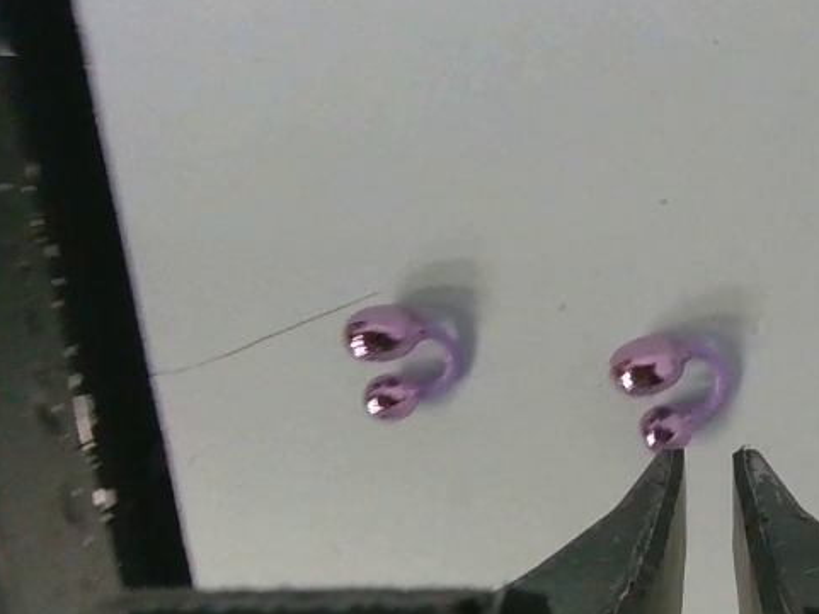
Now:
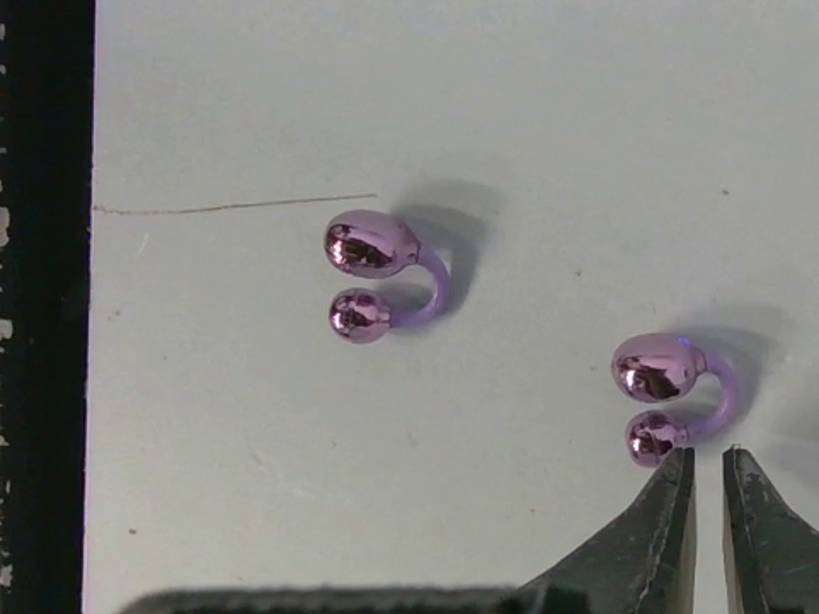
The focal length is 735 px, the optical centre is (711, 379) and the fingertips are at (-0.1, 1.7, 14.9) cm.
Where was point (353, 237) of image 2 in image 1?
[367, 330]
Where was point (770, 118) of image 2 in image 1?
[683, 129]
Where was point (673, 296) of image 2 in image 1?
[647, 303]
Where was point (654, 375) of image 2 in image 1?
[647, 371]
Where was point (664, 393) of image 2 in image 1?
[661, 385]
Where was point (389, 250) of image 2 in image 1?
[399, 334]
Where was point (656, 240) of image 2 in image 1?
[619, 260]
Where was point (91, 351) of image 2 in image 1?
[179, 497]
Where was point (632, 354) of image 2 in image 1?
[624, 359]
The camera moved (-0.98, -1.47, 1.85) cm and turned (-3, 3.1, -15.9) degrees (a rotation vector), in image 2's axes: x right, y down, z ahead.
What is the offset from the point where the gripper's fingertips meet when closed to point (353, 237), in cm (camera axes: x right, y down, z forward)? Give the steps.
In image 1: (367, 330)
Lens distortion: small
With the camera's turn undone = (367, 330) rotated by (3, -3.1, 15.9) degrees = (348, 188)
Parallax in y = 188 - 237 = -49 px
Pixels from centre = 188 - 379 = -191 px
Depth = (focal length * move down - pixels from centre * move ahead) / parallax = (735 * (-1.47) - (-191) * 1.85) / (-49) = (-1080.45 - (-353.35)) / (-49) = -727.1 / (-49) = 14.8 cm
Right of the camera = (x - centre x) * depth / focal length = (353 - 711) * 14.8 / 735 = -7.2 cm
Down from the camera = (y - centre y) * depth / focal length = (237 - 379) * 14.8 / 735 = -2.9 cm
Offset = (right, down, depth) - fingertips = (-7.2, -2.9, 14.8) - (-0.1, 1.7, 14.9) = (-7.1, -4.6, -0.1) cm
Between the fingers? no
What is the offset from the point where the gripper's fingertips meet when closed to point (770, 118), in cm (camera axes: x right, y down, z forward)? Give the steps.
In image 1: (683, 129)
Lens distortion: small
With the camera's turn undone = (683, 129) rotated by (3, -3.1, 15.9) degrees = (719, 82)
Parallax in x = 719 - 770 = -51 px
Pixels from centre = 719 - 711 = 8 px
Depth = (focal length * move right - pixels from centre * move ahead) / parallax = (735 * (-0.98) - 8 * 1.85) / (-51) = (-720.3 - 14.8) / (-51) = -735.1 / (-51) = 14.4 cm
Right of the camera = (x - centre x) * depth / focal length = (770 - 711) * 14.4 / 735 = 1.2 cm
Down from the camera = (y - centre y) * depth / focal length = (118 - 379) * 14.4 / 735 = -5.1 cm
Offset = (right, down, depth) - fingertips = (1.2, -5.1, 14.4) - (-0.1, 1.7, 14.9) = (1.3, -6.8, -0.5) cm
Between the fingers? no
